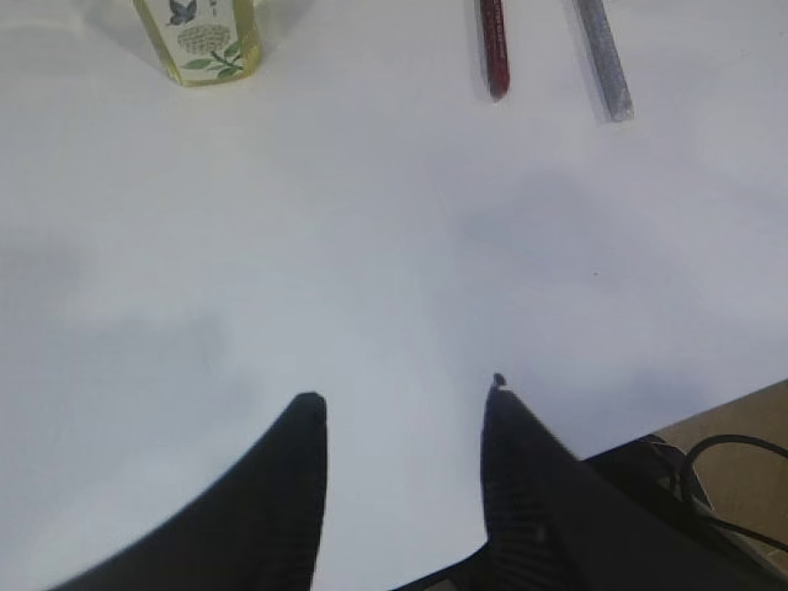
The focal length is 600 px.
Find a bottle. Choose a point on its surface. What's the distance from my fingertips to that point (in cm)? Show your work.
Where the fingertips would meet: at (406, 434), depth ≈ 12.0 cm
Bottle: at (206, 42), depth ≈ 33.9 cm
Ahead = object depth - fingertip depth = 33.9 - 12.0 = 21.9 cm
Right of the fingertips ≈ -10.7 cm
Down from the fingertips ≈ -16.1 cm
Straight-line distance = √(ahead² + right² + down²) = √(21.9² + (-10.7)² + (-16.1)²) = 29.2 cm
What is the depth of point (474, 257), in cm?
37.4
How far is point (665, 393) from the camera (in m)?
0.368
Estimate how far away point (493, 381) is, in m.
0.358
